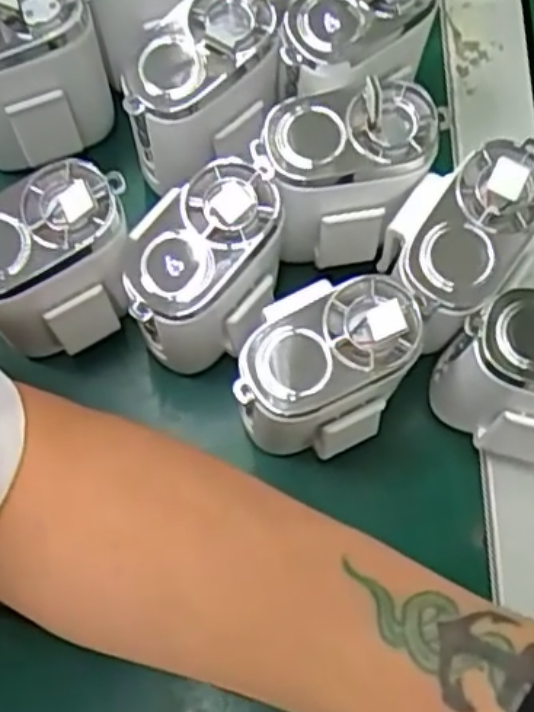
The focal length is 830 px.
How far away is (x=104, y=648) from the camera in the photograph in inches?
10.75

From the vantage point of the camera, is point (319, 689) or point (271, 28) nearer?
point (319, 689)

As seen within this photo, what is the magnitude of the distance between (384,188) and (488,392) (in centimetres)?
9.1

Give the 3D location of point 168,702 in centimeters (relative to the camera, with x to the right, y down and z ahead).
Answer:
(-4.0, 13.9, 32.9)

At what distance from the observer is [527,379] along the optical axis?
299 mm

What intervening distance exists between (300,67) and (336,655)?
0.23m

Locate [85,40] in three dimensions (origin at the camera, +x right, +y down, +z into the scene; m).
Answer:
(-0.075, -0.130, 0.343)

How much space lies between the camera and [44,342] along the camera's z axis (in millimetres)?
355

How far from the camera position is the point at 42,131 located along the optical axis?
36.8cm

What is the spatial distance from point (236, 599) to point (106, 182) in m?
0.16

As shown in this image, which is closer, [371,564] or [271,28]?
[371,564]

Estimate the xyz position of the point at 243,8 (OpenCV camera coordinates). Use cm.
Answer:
(-0.9, -13.7, 33.3)

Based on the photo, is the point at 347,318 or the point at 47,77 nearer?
the point at 347,318

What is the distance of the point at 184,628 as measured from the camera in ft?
0.80

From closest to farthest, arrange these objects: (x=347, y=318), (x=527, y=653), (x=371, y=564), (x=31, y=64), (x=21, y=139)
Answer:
1. (x=527, y=653)
2. (x=371, y=564)
3. (x=347, y=318)
4. (x=31, y=64)
5. (x=21, y=139)

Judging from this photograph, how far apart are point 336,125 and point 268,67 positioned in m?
0.05

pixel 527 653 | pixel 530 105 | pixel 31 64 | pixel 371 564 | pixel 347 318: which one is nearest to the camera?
pixel 527 653

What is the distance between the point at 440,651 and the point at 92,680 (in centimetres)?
17.7

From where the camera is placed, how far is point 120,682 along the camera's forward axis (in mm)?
331

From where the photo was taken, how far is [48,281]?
1.005 ft

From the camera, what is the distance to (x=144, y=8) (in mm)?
346

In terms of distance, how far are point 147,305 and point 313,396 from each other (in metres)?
0.07

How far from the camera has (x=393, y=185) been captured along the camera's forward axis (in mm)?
325
